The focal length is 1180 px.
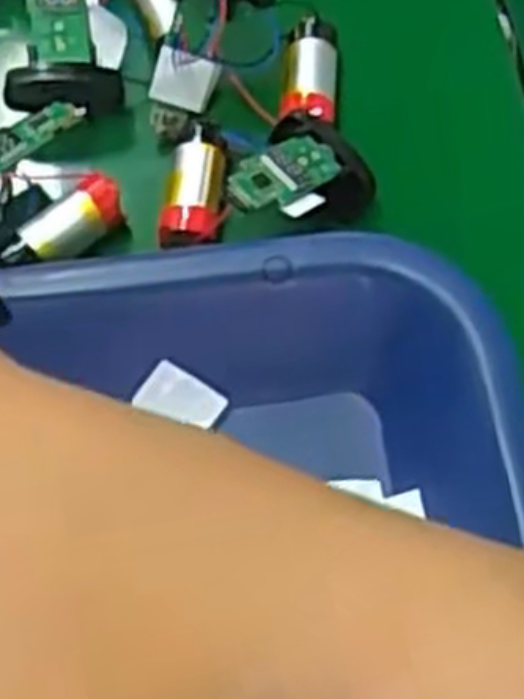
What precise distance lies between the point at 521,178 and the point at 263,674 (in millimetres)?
372

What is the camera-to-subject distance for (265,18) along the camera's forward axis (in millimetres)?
345

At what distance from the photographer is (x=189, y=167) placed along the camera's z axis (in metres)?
0.323

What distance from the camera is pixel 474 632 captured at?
122mm

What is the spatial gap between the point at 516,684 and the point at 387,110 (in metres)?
0.355

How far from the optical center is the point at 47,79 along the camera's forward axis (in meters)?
0.333

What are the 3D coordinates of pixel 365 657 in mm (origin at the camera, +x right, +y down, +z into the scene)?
(11, 31, 122)

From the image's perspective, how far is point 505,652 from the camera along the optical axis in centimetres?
12.1

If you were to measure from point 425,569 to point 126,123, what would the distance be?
25.7 cm

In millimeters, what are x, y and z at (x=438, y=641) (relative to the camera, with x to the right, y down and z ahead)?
(18, 30, 122)

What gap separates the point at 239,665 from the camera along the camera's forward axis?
0.402 ft

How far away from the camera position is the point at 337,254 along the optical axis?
0.290 m

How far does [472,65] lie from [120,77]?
0.526ft

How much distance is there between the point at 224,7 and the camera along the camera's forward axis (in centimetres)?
32.6

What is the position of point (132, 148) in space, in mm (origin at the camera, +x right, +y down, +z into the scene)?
(-39, -62, 365)

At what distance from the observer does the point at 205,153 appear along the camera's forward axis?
0.327 m

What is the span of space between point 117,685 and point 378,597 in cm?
2.8
